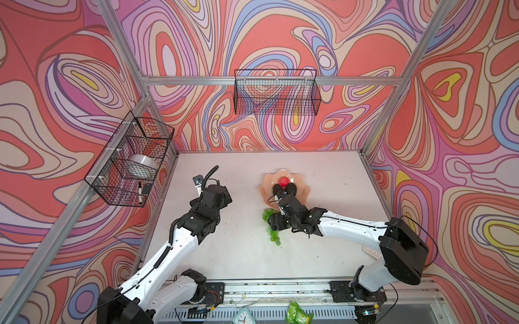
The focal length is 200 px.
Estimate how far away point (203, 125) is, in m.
1.13
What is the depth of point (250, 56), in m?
0.87
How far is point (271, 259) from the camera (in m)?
0.84
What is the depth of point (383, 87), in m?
0.97
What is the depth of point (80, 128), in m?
0.61
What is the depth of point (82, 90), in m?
0.62
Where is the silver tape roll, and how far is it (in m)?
(142, 165), 0.708 m
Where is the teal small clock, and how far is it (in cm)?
(244, 316), 68.4 cm
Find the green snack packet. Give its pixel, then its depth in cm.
(295, 314), 70.1 cm
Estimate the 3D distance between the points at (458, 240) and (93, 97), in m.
1.33
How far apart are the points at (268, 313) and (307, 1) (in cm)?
115.5
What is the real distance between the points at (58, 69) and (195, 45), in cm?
47.0
